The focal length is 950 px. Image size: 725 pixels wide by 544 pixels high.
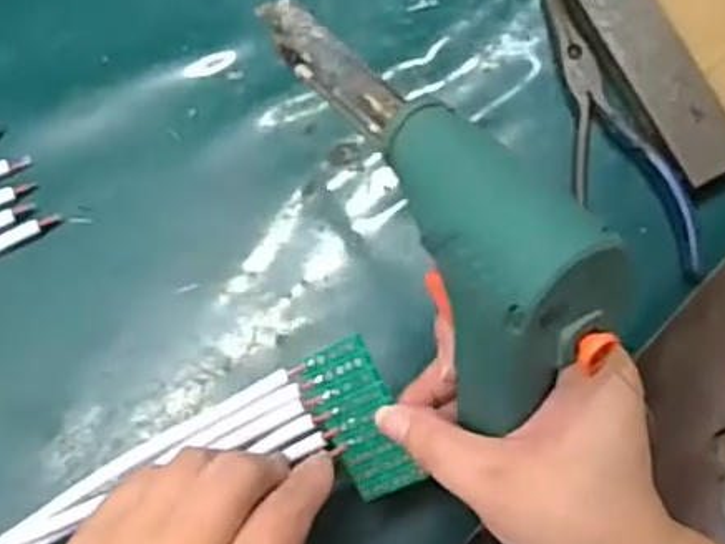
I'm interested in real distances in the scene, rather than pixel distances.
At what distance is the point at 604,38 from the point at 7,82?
27.2 cm

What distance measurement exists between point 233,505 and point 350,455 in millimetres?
68

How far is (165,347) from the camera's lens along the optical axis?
42.9 cm

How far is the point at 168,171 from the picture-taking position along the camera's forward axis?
447 millimetres

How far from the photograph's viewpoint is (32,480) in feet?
1.347

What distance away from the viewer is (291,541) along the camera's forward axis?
0.316 m

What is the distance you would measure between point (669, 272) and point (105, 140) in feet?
0.863

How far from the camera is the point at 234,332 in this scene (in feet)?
1.412

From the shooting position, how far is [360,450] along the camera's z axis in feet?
1.203

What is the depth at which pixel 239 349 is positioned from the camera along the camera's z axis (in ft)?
1.405

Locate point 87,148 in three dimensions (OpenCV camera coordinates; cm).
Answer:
(-12.6, -5.4, 44.8)

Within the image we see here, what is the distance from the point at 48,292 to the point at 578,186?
243mm

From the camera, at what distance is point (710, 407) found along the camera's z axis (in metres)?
0.711

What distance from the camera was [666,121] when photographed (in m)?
0.433

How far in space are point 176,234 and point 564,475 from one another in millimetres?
214

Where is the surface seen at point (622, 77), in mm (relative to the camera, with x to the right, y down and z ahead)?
(116, -84, 439)

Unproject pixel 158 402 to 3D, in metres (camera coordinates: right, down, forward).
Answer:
(-0.092, 0.060, 0.422)
